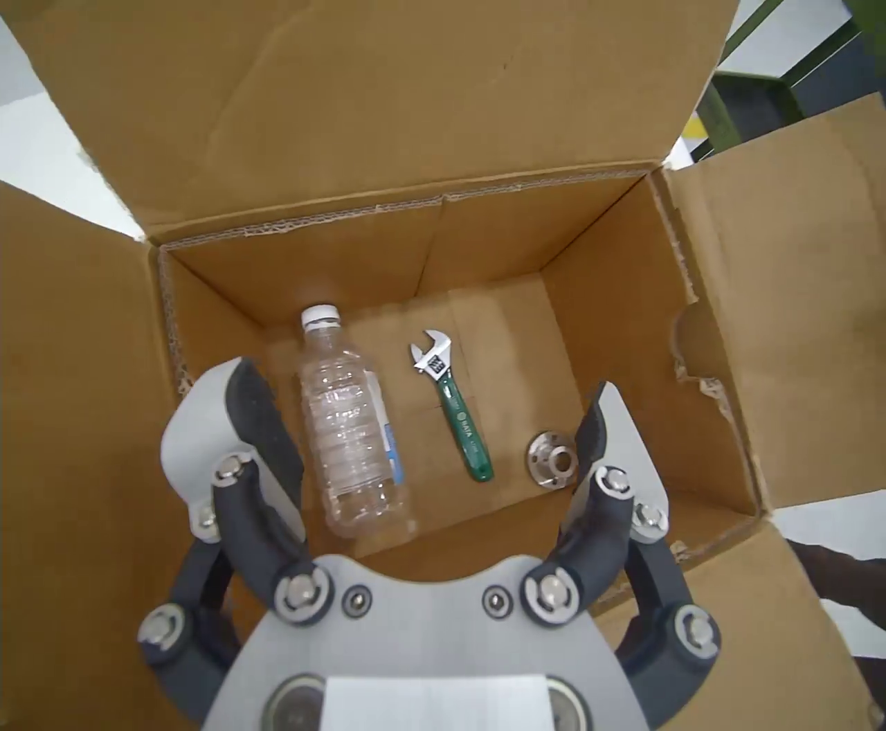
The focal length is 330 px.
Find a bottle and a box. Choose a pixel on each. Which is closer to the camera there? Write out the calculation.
Bottle: at (353, 443), depth ≈ 24.8 cm
Box: at (486, 290), depth ≈ 34.0 cm
Compare the depths: 24.8 < 34.0
Closer: bottle
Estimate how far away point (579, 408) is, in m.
0.340
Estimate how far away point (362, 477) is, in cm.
24.5
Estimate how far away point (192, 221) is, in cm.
15.2
